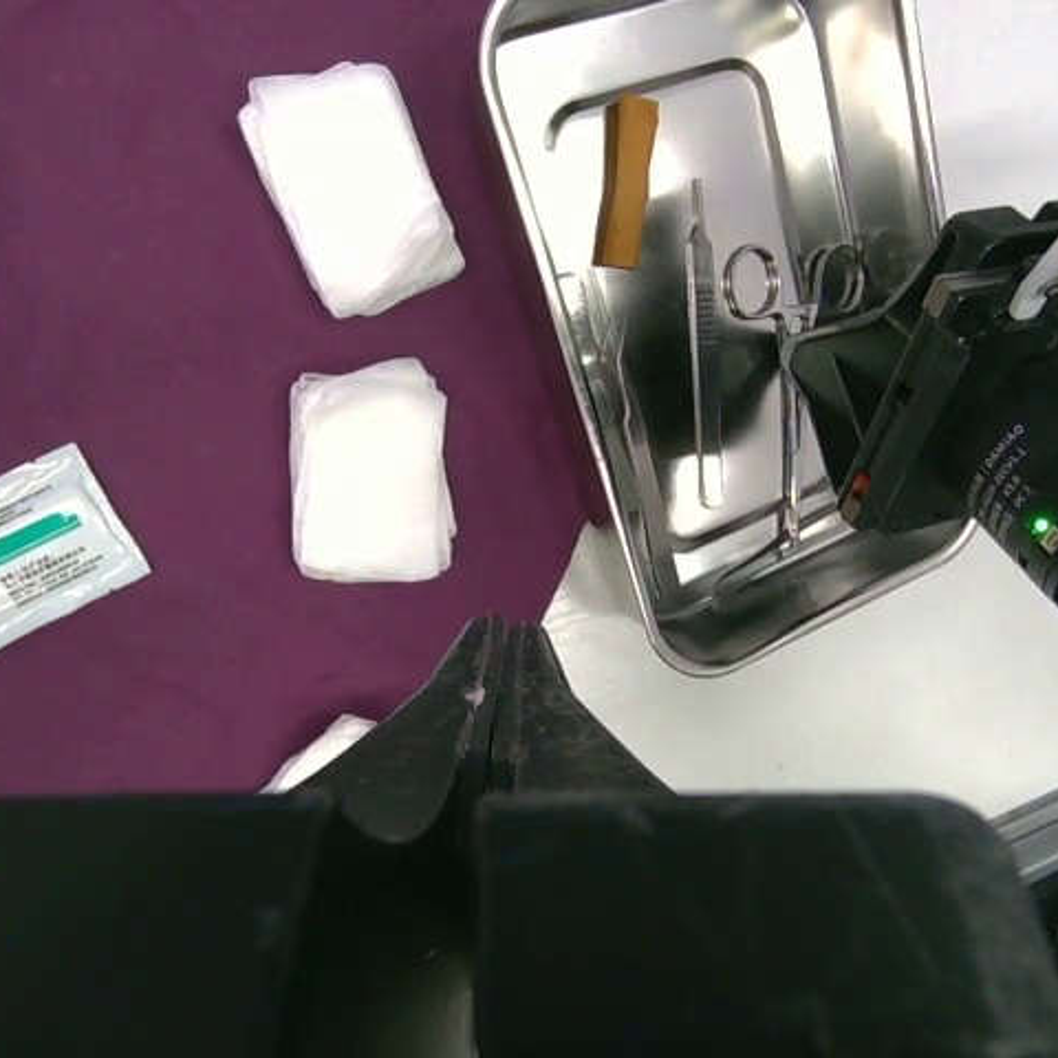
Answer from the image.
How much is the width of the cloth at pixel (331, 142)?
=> Somewhere near 4.9 centimetres.
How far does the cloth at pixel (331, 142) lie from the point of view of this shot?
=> 26.6 centimetres, roughly.
